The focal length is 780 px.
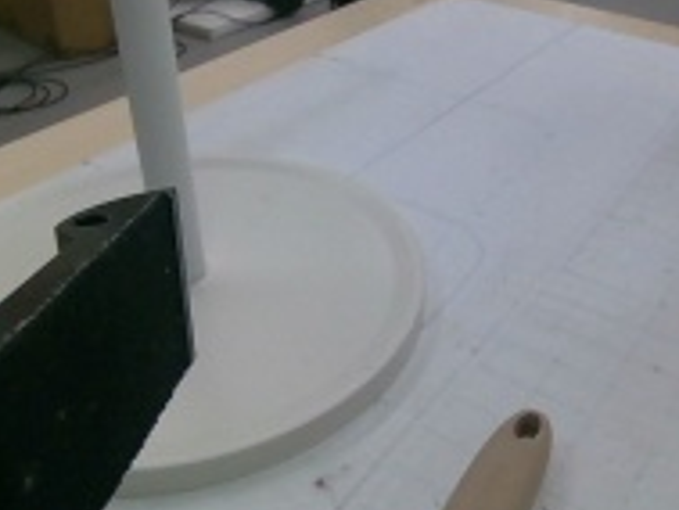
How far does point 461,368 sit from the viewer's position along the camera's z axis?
0.31 meters

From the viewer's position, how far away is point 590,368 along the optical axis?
31.0 centimetres

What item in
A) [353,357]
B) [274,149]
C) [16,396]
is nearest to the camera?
[16,396]

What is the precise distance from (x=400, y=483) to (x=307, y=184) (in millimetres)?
184

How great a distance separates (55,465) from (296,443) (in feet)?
0.69

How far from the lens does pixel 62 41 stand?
7.355 feet

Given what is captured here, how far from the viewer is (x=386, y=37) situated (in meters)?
0.61

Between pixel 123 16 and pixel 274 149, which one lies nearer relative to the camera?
pixel 123 16

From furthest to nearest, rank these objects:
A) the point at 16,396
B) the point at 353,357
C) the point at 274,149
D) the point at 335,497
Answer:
1. the point at 274,149
2. the point at 353,357
3. the point at 335,497
4. the point at 16,396

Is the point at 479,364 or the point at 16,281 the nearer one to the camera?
the point at 479,364

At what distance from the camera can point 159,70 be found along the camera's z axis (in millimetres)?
290

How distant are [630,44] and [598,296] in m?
0.34

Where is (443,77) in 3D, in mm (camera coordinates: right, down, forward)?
(76, -128, 550)

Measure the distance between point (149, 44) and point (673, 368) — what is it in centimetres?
23.8

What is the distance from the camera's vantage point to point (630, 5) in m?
2.60

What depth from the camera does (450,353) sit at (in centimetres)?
32.0

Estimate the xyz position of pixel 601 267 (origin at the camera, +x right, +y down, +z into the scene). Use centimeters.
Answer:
(12.6, 0.6, 36.2)

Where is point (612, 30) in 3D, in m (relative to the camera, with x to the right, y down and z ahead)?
(0.239, -0.196, 0.647)

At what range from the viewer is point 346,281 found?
342mm

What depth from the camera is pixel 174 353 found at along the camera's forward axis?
10.1cm

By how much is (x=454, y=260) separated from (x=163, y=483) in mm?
167

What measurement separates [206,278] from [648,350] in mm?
190
